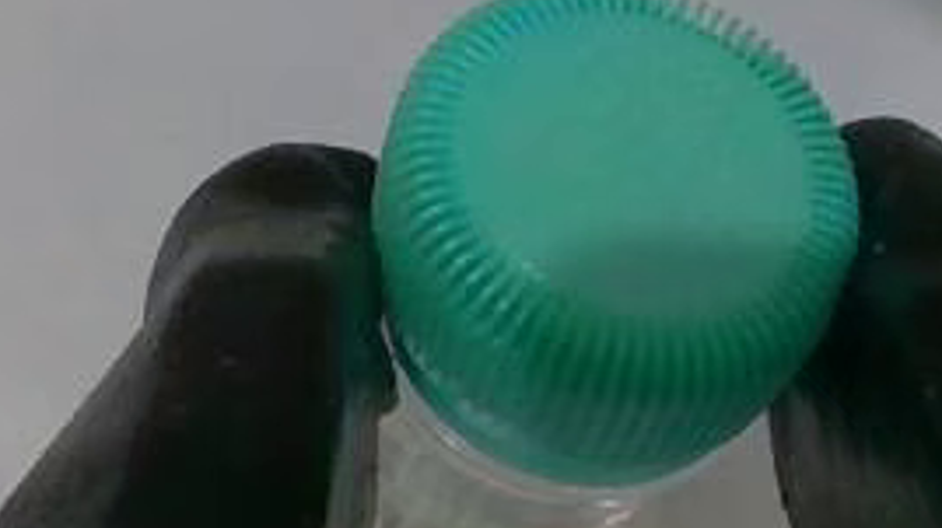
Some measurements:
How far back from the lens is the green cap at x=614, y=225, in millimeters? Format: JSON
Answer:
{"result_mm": 83}
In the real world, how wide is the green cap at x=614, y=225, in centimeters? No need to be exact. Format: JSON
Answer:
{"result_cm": 3}
